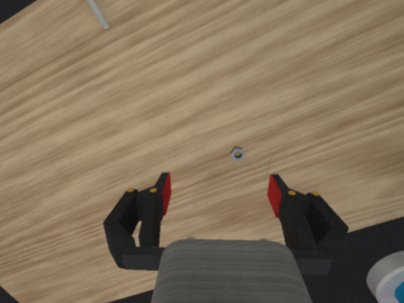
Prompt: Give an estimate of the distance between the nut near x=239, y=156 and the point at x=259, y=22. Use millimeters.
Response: 125 mm

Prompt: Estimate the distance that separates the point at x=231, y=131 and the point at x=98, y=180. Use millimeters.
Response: 161 mm

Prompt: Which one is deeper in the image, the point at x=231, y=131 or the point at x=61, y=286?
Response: the point at x=61, y=286

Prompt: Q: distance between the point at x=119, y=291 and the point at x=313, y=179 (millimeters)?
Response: 312 mm

